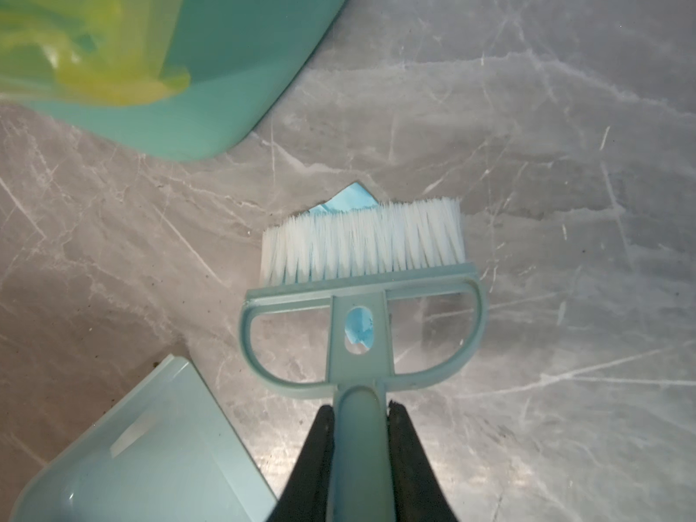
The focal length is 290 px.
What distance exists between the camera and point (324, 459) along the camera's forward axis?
0.07 meters

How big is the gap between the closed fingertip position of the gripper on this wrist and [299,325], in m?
0.07

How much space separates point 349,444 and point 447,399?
91 millimetres

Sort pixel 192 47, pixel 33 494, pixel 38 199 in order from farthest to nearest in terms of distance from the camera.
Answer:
pixel 38 199
pixel 33 494
pixel 192 47

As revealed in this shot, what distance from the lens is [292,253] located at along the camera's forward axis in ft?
0.45

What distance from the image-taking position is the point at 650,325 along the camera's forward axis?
0.432 feet

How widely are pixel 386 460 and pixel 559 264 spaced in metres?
0.12

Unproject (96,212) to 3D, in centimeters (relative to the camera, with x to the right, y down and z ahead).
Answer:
(-15.7, -2.9, 19.1)

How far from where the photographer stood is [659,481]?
12.9 cm

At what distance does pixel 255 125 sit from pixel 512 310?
0.17 m

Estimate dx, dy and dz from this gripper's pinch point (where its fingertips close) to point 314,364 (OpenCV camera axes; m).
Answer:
(-0.021, 0.004, 0.065)

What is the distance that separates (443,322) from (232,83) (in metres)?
0.14

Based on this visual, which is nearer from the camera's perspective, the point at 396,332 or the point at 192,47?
the point at 192,47

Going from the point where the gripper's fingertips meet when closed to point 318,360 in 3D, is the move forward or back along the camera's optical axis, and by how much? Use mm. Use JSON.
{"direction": "forward", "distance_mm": 65}

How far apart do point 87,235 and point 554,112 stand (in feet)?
0.91

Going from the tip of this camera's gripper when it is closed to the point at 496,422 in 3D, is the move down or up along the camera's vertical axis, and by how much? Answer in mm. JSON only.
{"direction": "down", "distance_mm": 27}

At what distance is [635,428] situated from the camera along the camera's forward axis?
132 millimetres

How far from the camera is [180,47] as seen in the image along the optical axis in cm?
9.5

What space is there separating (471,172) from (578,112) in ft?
0.19

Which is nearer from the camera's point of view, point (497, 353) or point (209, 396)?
point (497, 353)

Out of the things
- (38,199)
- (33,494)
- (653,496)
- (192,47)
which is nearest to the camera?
(192,47)

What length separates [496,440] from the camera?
0.14 meters

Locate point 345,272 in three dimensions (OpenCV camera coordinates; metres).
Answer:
(-0.001, 0.005, 0.129)

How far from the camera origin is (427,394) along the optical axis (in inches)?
5.89

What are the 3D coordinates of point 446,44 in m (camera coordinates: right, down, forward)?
(0.054, -0.110, 0.153)

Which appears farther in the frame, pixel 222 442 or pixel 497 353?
pixel 222 442

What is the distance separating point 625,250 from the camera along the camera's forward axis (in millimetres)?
135
